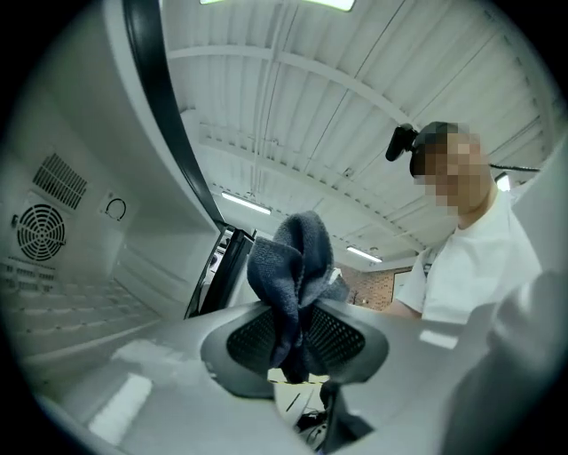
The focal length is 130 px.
Calculate the distance from pixel (174, 254) to pixel (294, 123).
(A) 1.91 m
(B) 8.13 m
(C) 3.94 m
(A) 1.91 m
Pixel (233, 128) from pixel (224, 165), distance?
(A) 0.91 m
(B) 1.51 m
(C) 0.33 m
(D) 0.55 m
(A) 0.91 m
Give the depth of pixel (338, 217) relative to the camera.
(A) 2.81 m
(B) 1.54 m
(A) 2.81 m
Pixel (224, 165) — depth?
(A) 2.45 m
(B) 1.47 m
(C) 0.88 m
(D) 0.53 m
(A) 2.45 m
How far does the camera sit from pixel (174, 254)?
(A) 0.13 m
(B) 0.20 m
(B) 0.20 m
